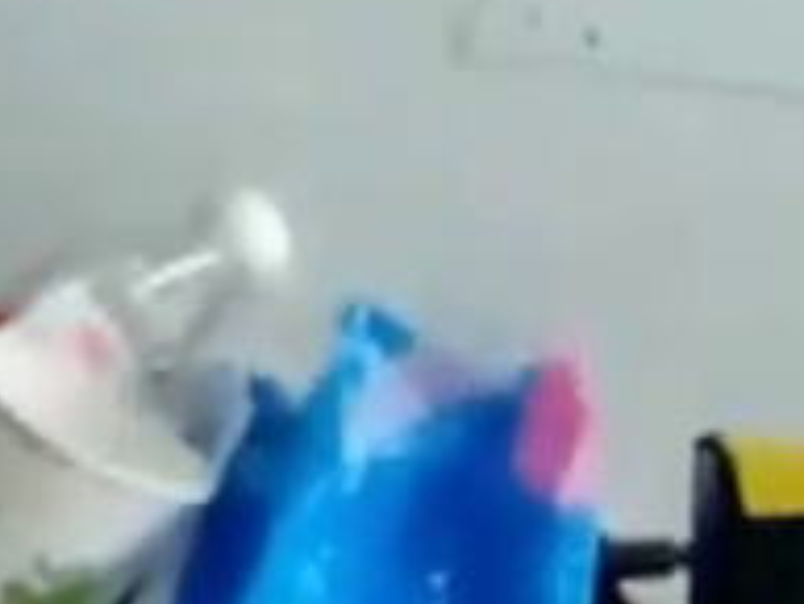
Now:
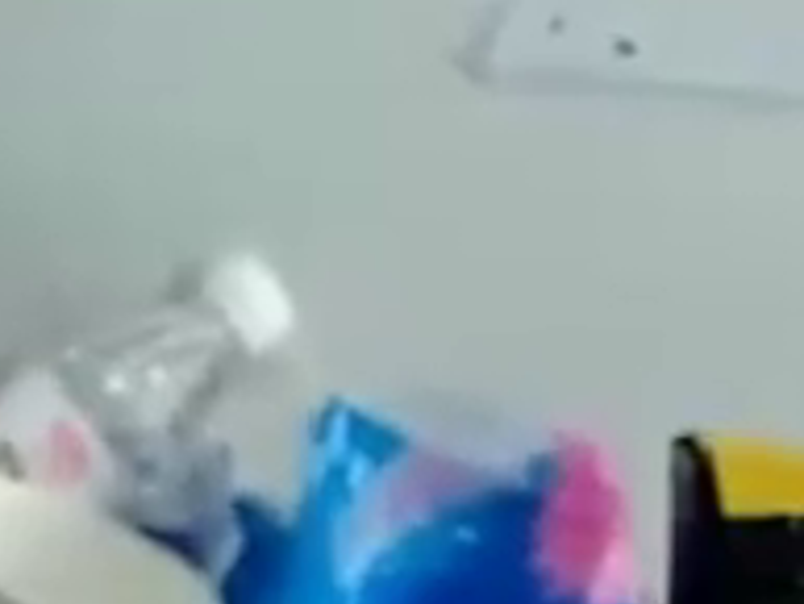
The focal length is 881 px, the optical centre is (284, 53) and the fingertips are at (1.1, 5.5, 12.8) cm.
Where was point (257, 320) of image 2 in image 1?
[261, 252]
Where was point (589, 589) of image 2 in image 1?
[558, 487]
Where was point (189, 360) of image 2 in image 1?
[199, 286]
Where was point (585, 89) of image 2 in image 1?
[561, 75]
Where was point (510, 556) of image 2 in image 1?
[493, 453]
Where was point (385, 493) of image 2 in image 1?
[392, 385]
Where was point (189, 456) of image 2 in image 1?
[195, 366]
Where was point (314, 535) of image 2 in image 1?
[324, 418]
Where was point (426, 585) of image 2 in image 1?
[420, 471]
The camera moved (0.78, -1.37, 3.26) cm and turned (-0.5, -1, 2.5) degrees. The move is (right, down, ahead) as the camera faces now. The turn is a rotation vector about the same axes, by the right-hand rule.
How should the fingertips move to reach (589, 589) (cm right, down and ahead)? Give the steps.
Match in image 1: (558, 487)
Lens distortion: too large to triangulate
Estimated depth ≈ 13.3 cm
Right of the camera ≈ 5.6 cm
Down from the camera ≈ 9.9 cm
From the fingertips = (right, down, depth) - fingertips = (5.6, 9.9, 13.3) - (1.1, 5.5, 12.8) = (4.5, 4.4, 0.5) cm
Is that point where the fingertips would close? no
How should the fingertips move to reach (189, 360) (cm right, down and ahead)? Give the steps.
Match in image 1: (199, 286)
Lens distortion: too large to triangulate
Estimated depth ≈ 21.8 cm
Right of the camera ≈ -2.5 cm
Down from the camera ≈ 8.0 cm
From the fingertips = (right, down, depth) - fingertips = (-2.5, 8.0, 21.8) - (1.1, 5.5, 12.8) = (-3.6, 2.5, 9.0) cm
Is that point where the fingertips would close? no
